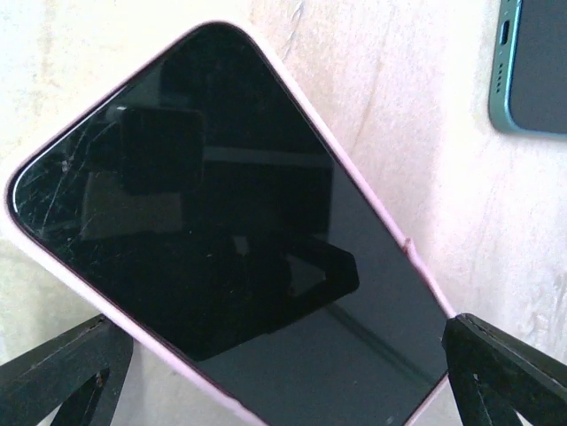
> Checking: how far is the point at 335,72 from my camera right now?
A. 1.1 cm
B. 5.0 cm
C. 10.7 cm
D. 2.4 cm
C
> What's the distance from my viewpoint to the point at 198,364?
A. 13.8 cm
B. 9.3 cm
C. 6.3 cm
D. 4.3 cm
B
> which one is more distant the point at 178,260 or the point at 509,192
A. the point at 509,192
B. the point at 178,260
A
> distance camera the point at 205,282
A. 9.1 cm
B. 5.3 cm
A
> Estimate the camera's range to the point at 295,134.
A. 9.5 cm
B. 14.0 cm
A
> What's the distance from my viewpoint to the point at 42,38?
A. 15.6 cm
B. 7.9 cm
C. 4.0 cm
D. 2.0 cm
B
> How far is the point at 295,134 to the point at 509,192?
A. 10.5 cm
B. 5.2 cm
A
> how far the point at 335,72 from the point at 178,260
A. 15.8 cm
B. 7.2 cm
B
